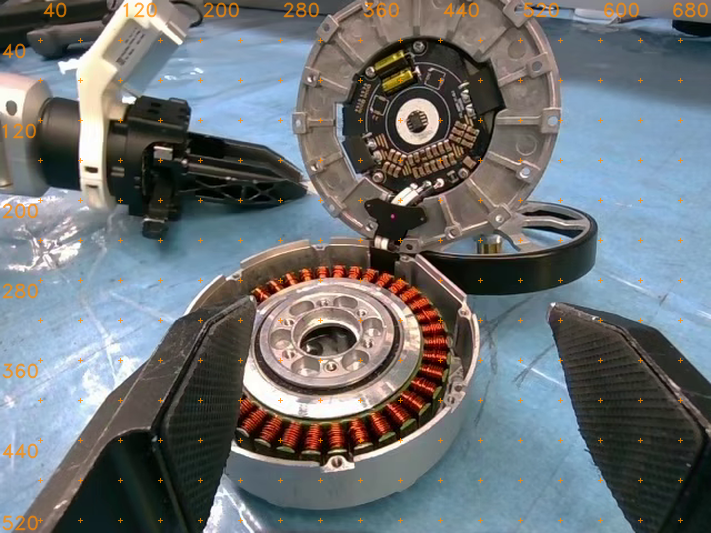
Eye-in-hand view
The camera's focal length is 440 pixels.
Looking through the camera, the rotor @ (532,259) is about 0.15 metres away.
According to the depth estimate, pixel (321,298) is 0.15 metres from the camera.
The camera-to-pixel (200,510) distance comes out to 0.07 metres.
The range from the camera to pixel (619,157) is 0.27 metres.
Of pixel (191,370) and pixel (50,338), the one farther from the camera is pixel (50,338).
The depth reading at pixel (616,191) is 0.24 metres.
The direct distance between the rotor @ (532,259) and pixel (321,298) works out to 0.07 metres.
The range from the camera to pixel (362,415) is 0.12 metres.
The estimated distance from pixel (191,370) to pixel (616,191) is 0.25 metres.
